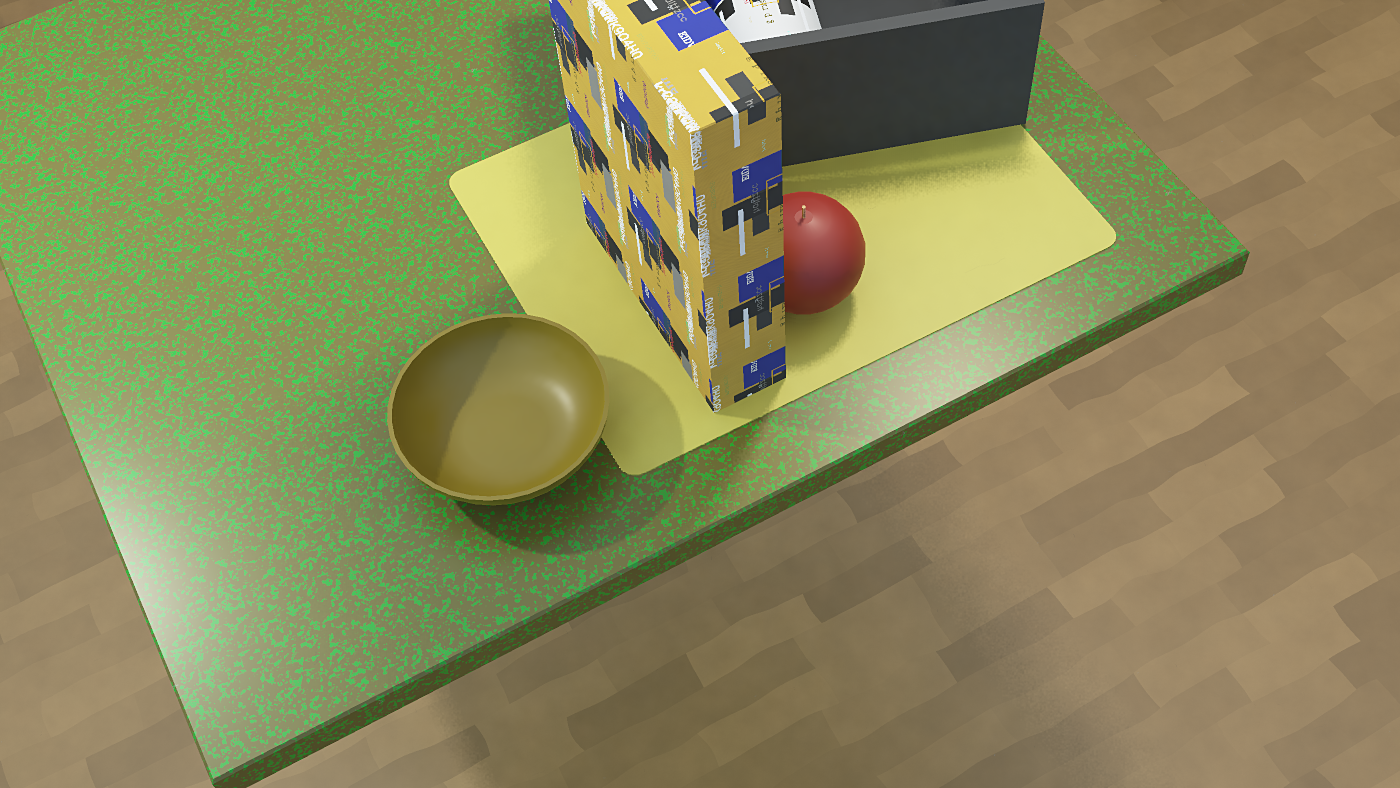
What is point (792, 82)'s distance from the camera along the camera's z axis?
1163 mm

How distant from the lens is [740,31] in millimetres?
1206

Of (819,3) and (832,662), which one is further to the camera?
(832,662)

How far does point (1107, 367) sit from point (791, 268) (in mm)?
972

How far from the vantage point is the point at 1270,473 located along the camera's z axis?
74.39 inches

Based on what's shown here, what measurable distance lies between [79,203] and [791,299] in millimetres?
543

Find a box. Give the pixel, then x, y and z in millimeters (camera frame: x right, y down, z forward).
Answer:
(682, 179), at (-10, -120, 943)

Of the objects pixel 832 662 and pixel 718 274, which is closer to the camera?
pixel 718 274

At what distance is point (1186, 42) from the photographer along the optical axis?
7.410ft

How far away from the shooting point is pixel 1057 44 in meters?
2.269

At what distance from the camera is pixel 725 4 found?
4.027 feet

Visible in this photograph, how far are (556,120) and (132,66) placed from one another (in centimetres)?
34.6

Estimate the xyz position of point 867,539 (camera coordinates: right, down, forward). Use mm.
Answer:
(186, 161, 1870)

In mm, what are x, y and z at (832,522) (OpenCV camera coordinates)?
(148, 143, 1884)

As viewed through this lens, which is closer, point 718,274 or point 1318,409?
point 718,274

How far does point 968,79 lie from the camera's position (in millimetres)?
1194

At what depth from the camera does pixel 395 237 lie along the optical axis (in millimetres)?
1218

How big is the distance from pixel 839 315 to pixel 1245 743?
833 mm
